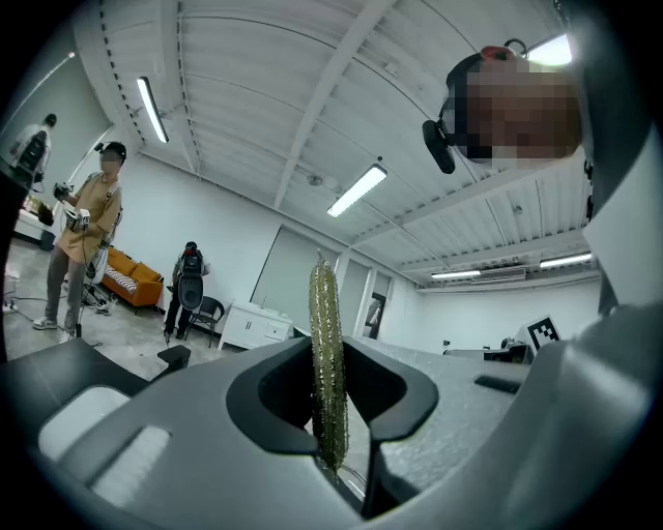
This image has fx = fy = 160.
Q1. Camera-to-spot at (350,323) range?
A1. 3.81 m

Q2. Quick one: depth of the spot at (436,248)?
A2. 2.97 m

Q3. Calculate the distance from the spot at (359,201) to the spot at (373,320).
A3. 3.46 m

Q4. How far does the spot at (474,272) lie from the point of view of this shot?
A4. 2.62 m

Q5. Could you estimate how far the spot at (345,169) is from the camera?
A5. 1.97 m

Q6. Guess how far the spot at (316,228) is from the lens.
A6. 3.41 m

